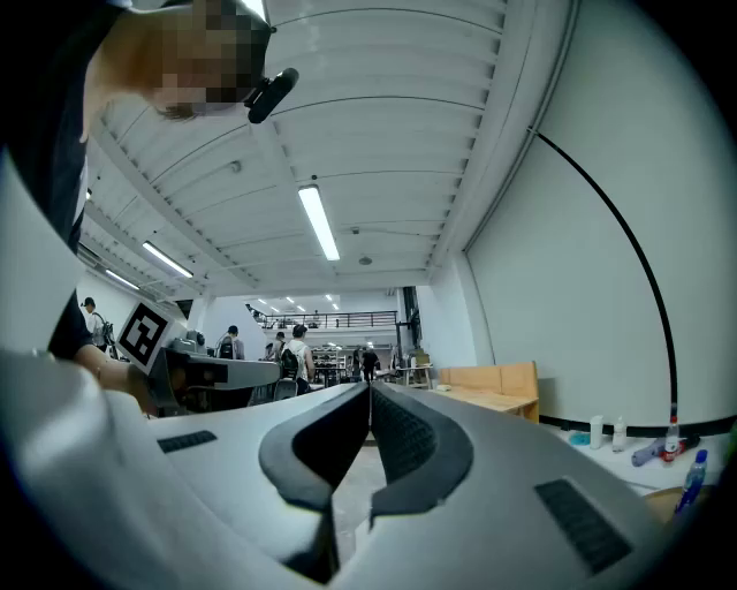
If I'm looking through this camera, how far away is the spot at <396, 159>?
~4.8 ft
Pick the nearer of the spot at <437, 273> and the spot at <381, 137>.
The spot at <381, 137>
closer one? the spot at <253, 261> / the spot at <375, 295>
The spot at <253, 261>
